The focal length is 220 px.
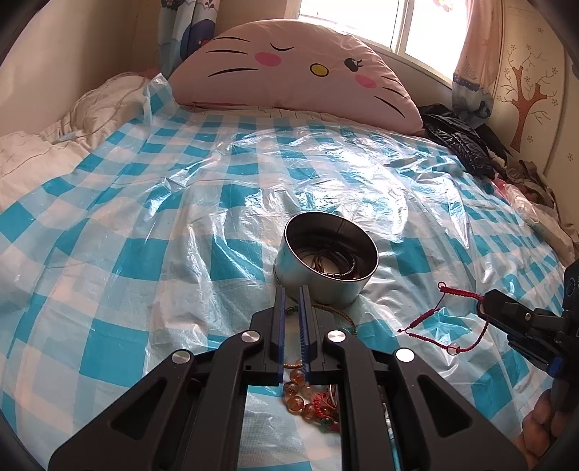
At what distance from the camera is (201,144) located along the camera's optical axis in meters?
0.479

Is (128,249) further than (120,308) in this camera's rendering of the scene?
Yes

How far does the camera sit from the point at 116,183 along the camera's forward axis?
0.276 metres

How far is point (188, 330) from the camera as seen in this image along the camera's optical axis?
0.152 meters

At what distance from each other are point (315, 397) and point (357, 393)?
0.106 m

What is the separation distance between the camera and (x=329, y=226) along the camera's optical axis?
0.841 feet

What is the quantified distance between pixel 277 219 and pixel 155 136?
0.436 meters

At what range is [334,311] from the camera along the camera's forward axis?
207 mm

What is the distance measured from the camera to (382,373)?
0.208 feet

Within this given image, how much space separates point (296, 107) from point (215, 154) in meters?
0.492

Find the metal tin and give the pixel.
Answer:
(326,265)

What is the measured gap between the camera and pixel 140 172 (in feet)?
1.079

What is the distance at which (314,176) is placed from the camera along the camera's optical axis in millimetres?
406

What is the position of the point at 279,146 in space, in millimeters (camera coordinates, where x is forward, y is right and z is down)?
(533, -24, -224)

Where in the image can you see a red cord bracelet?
(441,320)

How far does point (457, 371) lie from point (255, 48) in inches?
38.94

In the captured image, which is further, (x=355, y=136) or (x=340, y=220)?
(x=355, y=136)

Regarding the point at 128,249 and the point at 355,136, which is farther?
the point at 355,136

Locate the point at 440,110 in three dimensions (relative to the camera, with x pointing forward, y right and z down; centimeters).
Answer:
(87.8, 83.0, -68.2)

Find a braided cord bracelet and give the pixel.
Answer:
(342, 314)
